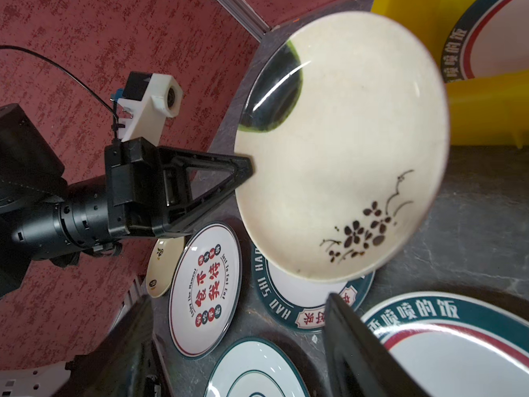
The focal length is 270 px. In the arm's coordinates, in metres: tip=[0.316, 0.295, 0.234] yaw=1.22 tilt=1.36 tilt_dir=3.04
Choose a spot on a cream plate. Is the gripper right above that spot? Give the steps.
Cream plate: at (344, 143)
Where the gripper would land: (454, 382)
Gap right in the picture ~ 0.041 m, after correcting for the viewing angle (in raw pixels, the point is left of the landing spot)
Gap up in the picture ~ 0.089 m
Picture right, in the arm's axes = (cos(yaw), sin(yaw)) = (cos(1.22), sin(1.22)) = (0.344, 0.939)
Picture up, in the arm's axes = (-sin(yaw), cos(yaw)) = (-0.939, 0.344)
Move = gap right * picture right + gap up * picture up = 0.041 * (0.344, 0.939) + 0.089 * (-0.939, 0.344) = (-0.069, 0.069) m
Target = tip + move = (0.316, 0.295) + (-0.069, 0.069) = (0.247, 0.364) m
Length of the move = sqrt((-0.069)**2 + 0.069**2) = 0.098 m
Lined up (within 0.02 m)? 0.098 >= 0.02, so no
